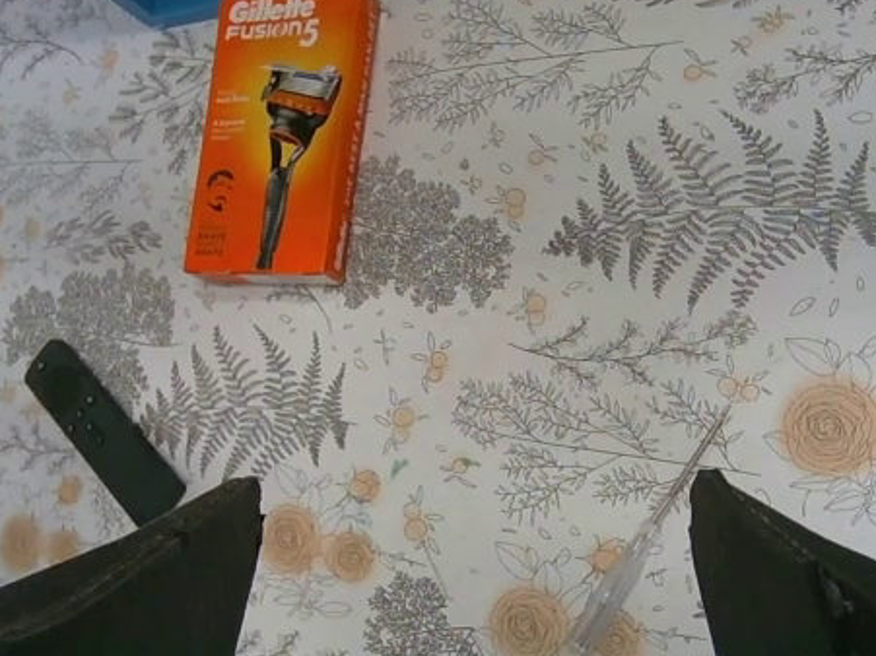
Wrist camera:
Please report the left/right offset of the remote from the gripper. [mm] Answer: Close to 229 millimetres to the left.
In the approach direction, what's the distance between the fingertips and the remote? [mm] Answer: 200 millimetres along the approach axis.
